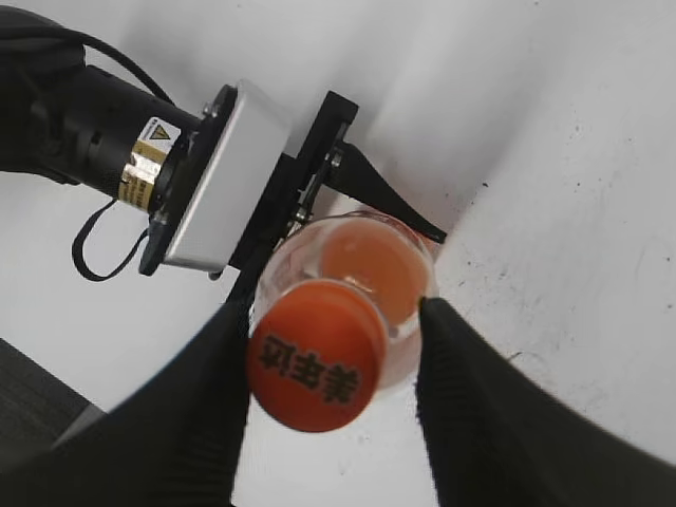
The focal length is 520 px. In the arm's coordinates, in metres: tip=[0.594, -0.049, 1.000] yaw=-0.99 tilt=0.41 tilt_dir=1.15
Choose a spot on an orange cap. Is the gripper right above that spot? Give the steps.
Orange cap: pixel (315, 354)
Spot straight below the gripper: (335, 342)
Offset right in the image ≈ -0.002 m
Offset up in the image ≈ 0.001 m
Image right, in the arm's axes = (cos(yaw), sin(yaw)) = (cos(-0.99), sin(-0.99)) = (0.549, -0.836)
Image up, in the arm's axes = (-sin(yaw), cos(yaw)) = (0.836, 0.549)
Move = offset right × image right + offset up × image up = -0.002 × (0.549, -0.836) + 0.001 × (0.836, 0.549) = (0.000, 0.002) m
Target = tip + move = (0.594, -0.049) + (0.000, 0.002) = (0.594, -0.047) m
Distance to move = √(0.000² + 0.002²) = 0.002 m
Lined up (within 0.02 m)? 0.002 < 0.02, so yes
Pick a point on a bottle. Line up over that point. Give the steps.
Bottle: pixel (341, 287)
Spot straight below the gripper: (335, 342)
Offset right in the image ≈ 0.001 m
Offset up in the image ≈ 0.012 m
Image right, in the arm's axes = (cos(yaw), sin(yaw)) = (cos(-0.99), sin(-0.99)) = (0.549, -0.836)
Image up, in the arm's axes = (-sin(yaw), cos(yaw)) = (0.836, 0.549)
Move = offset right × image right + offset up × image up = 0.001 × (0.549, -0.836) + 0.012 × (0.836, 0.549) = (0.011, 0.006) m
Target = tip + move = (0.594, -0.049) + (0.011, 0.006) = (0.605, -0.043) m
Distance to move = √(0.011² + 0.006²) = 0.013 m
Already lined up (within 0.02 m)? 0.013 < 0.02, so yes
